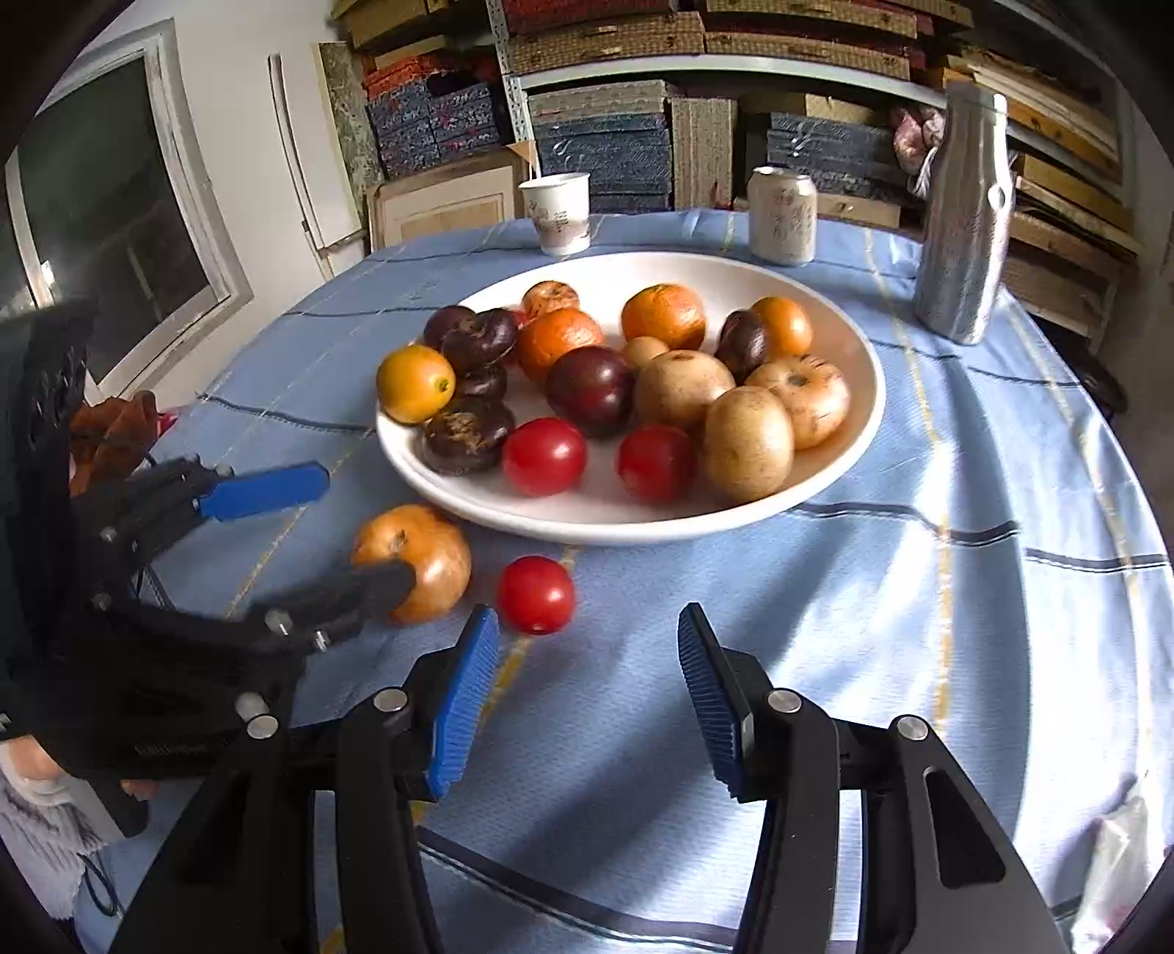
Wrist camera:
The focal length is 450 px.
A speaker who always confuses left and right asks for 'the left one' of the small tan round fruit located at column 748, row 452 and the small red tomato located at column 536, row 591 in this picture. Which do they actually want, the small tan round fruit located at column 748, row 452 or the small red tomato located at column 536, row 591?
the small tan round fruit
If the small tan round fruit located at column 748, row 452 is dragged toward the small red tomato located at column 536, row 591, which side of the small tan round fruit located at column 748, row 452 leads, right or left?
left
